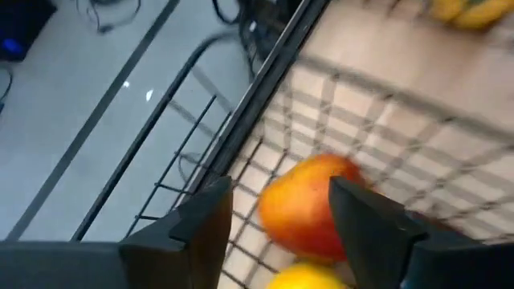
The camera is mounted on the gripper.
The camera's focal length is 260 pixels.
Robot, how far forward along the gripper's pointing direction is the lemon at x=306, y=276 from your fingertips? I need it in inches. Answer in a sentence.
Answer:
Projected onto the approach axis, the distance from the fingertips to the lemon at x=306, y=276 comes to 1.7 in.
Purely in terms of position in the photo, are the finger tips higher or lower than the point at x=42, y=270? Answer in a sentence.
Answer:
The finger tips are higher in the photo.
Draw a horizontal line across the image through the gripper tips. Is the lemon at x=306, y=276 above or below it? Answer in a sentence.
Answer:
In the image, the lemon at x=306, y=276 is below the gripper tips.
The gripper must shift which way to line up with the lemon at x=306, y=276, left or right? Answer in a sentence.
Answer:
To grasp the lemon at x=306, y=276, the jaws have to slide right.
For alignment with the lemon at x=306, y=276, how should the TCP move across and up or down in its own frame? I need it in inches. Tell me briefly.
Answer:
Go 0.9 in to the right and 3.6 in down.
